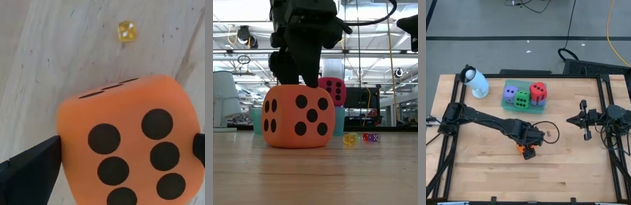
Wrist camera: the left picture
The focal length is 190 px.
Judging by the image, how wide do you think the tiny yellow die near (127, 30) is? Roughly 0.6 inches
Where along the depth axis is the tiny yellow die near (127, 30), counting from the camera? Roughly 5.7 inches
